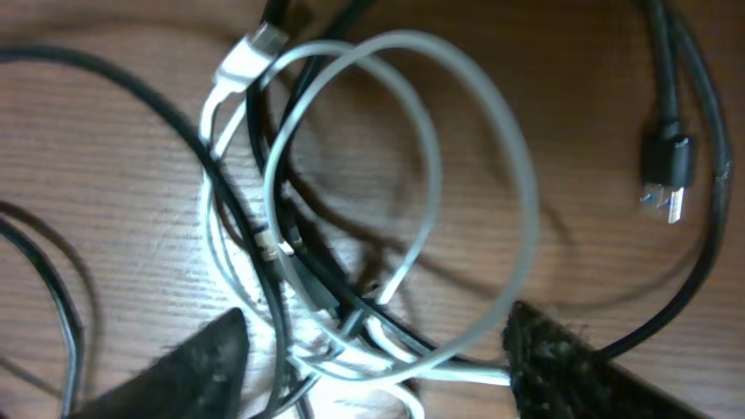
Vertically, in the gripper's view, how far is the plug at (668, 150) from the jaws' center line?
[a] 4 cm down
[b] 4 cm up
b
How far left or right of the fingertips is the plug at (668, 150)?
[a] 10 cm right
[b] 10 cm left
a
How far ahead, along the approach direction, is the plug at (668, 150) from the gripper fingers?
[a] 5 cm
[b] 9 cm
a
